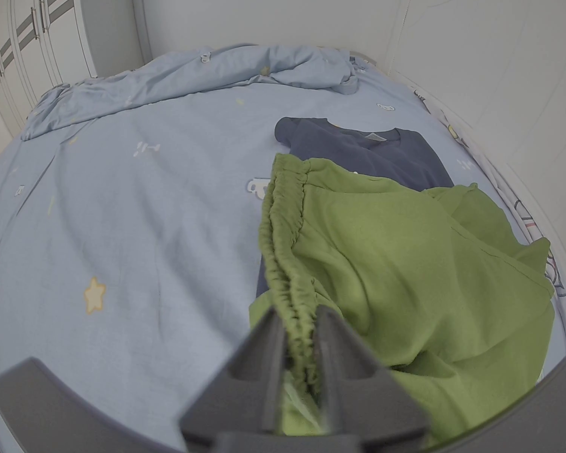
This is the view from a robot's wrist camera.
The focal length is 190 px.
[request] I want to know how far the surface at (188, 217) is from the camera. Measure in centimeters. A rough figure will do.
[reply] ~21 centimeters
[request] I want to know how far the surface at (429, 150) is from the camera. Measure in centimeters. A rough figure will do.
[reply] ~27 centimeters
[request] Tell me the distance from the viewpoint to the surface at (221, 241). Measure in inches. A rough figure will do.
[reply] ~8 inches
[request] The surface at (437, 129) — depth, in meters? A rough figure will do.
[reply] ~0.37 meters
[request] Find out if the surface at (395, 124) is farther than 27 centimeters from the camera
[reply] yep
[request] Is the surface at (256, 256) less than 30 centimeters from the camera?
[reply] yep
